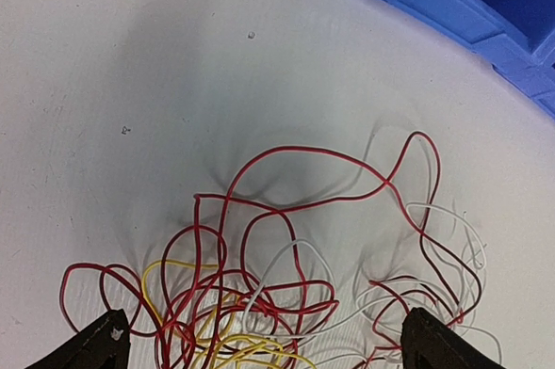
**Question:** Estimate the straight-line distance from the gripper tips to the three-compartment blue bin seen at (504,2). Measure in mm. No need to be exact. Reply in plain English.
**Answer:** From the fingertips, the distance to the three-compartment blue bin comes to 273mm.

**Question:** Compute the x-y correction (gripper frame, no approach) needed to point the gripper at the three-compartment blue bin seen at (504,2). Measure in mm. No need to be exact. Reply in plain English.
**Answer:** To center the three-compartment blue bin seen at (504,2) on the tool axis, the gripper moves 184mm to the right and 128mm up.

